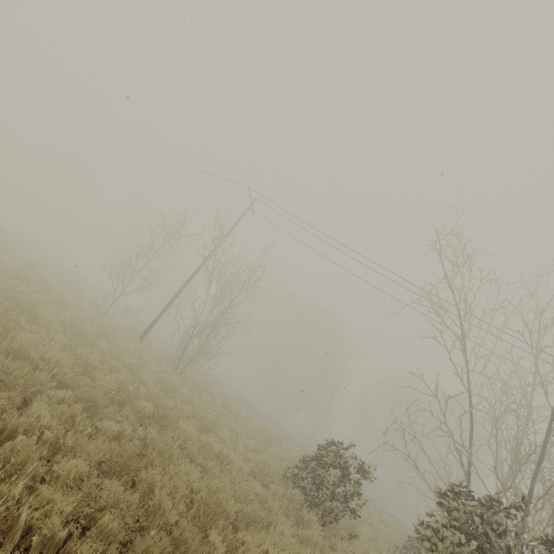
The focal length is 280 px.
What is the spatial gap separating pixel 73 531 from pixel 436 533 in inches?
248

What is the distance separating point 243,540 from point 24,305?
9.02 meters

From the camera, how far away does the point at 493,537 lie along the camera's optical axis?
5.51 m

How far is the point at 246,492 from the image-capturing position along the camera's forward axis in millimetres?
5758

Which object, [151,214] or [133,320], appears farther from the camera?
[151,214]

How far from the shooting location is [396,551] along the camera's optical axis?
10000 millimetres

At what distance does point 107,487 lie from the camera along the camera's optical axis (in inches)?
157

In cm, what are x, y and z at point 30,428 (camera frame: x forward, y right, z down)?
(424, -377, 232)

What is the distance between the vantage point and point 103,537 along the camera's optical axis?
11.4 feet

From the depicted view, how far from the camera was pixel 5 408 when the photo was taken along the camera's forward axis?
409cm

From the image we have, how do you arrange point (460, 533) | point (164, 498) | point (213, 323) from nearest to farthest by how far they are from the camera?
1. point (164, 498)
2. point (460, 533)
3. point (213, 323)

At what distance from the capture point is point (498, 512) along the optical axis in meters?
6.18

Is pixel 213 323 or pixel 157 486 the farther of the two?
pixel 213 323

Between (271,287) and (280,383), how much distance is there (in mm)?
14373

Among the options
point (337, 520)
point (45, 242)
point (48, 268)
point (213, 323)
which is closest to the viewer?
point (337, 520)

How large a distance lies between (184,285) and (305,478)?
12.2 m

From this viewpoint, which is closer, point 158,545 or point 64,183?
point 158,545

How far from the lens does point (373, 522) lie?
39.7ft
